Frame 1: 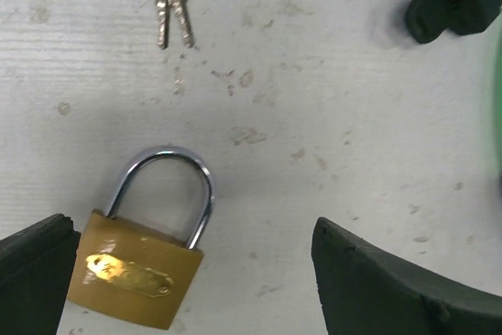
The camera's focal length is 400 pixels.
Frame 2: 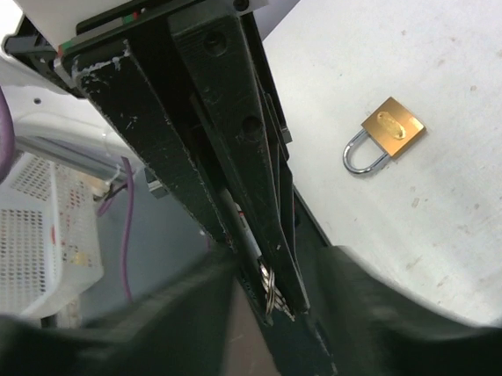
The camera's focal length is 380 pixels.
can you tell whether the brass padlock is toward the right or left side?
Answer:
Right.
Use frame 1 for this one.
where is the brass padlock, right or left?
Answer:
Left.
